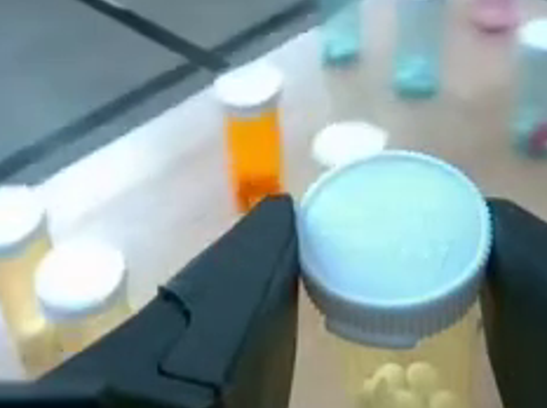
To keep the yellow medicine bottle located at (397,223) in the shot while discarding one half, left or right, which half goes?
Left.

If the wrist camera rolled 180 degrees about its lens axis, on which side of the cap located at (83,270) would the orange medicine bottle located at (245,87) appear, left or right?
Left.

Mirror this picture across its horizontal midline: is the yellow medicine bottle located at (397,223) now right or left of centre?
Right.

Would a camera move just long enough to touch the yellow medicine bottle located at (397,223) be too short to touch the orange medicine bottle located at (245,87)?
Yes.

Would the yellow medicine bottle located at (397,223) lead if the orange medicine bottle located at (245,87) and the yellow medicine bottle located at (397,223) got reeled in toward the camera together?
Yes.

